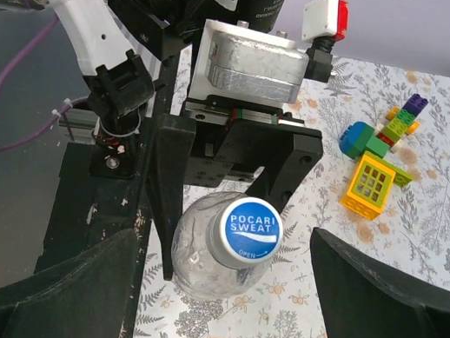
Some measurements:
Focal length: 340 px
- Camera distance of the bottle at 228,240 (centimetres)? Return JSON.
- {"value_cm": 14.3}
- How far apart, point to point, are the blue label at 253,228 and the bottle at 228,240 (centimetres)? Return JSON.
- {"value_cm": 1.2}
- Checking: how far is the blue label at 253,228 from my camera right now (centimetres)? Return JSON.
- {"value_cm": 14.6}
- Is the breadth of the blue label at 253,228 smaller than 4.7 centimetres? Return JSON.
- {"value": true}
